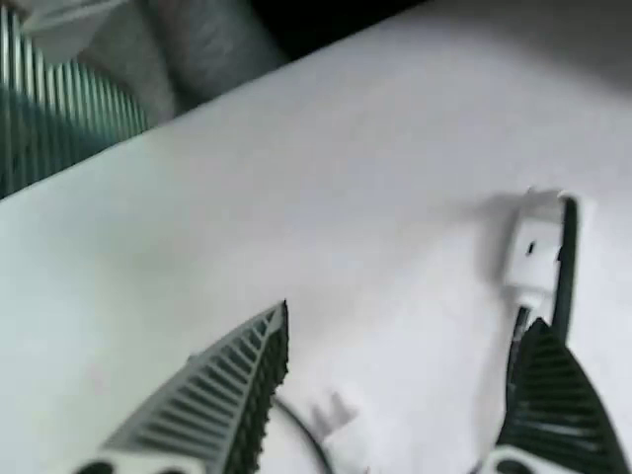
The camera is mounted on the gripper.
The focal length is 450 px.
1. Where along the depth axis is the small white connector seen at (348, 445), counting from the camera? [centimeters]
22.0 cm
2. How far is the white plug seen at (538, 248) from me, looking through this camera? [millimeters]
206 mm
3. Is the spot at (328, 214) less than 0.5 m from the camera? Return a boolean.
true
